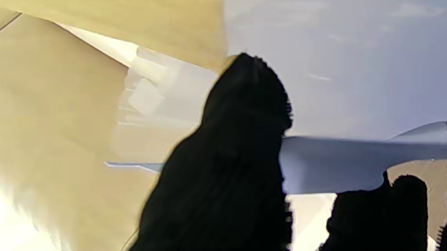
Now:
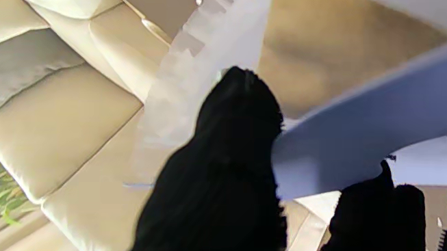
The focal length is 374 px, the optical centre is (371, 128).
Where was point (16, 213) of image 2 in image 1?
out of view
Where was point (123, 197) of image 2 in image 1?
out of view
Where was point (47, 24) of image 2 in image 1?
out of view
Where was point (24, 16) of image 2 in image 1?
out of view
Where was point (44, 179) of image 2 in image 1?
out of view
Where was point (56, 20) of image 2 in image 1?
out of view
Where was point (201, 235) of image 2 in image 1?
on the gripper
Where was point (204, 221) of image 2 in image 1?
on the gripper
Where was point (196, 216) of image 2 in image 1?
on the gripper
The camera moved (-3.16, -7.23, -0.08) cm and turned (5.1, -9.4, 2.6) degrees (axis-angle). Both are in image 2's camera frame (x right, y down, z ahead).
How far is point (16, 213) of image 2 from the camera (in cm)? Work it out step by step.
Same point in image 1: out of view, so can't triangulate
Depth by eye ≈ 50.3 cm
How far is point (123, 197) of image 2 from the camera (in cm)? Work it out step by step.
Same point in image 1: out of view, so can't triangulate
Depth by eye ≈ 52.8 cm
